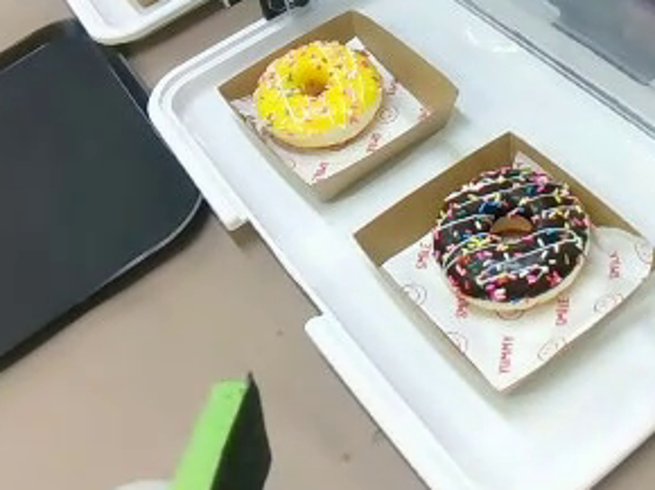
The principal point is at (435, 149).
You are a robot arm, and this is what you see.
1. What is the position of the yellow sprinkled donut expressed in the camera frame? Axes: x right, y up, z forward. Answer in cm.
(-8.1, 3.8, 57.9)
